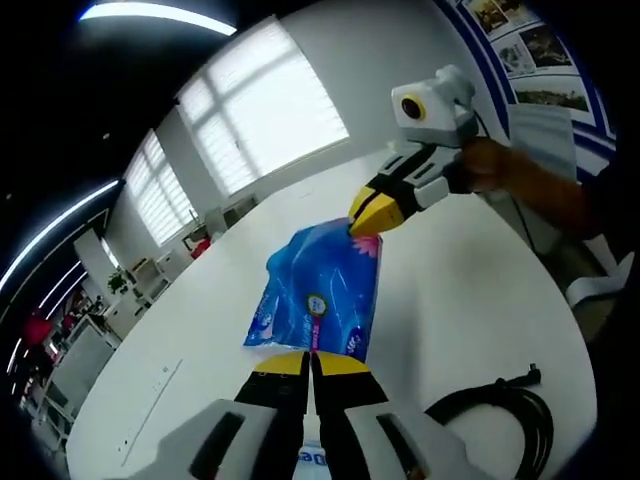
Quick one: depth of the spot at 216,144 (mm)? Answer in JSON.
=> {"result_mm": 2180}
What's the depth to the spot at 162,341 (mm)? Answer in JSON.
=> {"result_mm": 397}
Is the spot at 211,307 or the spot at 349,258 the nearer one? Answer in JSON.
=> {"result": "spot at 349,258"}
